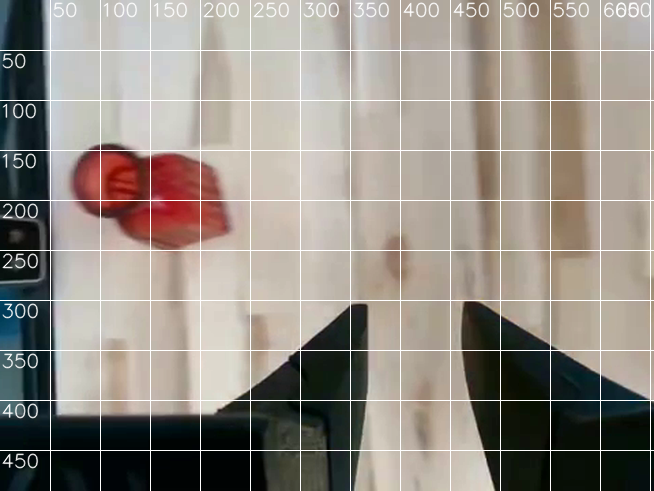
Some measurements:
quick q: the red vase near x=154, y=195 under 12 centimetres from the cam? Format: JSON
{"answer": false}
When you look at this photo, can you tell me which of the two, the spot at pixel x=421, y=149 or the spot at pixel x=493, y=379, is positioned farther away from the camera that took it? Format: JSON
{"answer": "spot at pixel x=421, y=149"}
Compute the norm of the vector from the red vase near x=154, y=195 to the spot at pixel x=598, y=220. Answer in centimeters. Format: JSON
{"answer_cm": 31.0}
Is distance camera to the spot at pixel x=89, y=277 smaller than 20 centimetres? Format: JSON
{"answer": false}
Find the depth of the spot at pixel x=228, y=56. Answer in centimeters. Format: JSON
{"answer_cm": 34.0}
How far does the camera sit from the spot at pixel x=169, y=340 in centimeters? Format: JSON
{"answer_cm": 33.5}
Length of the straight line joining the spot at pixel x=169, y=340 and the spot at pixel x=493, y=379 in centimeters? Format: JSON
{"answer_cm": 29.6}
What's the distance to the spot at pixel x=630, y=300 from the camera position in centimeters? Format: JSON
{"answer_cm": 31.6}
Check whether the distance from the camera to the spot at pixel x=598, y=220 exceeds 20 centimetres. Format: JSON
{"answer": true}
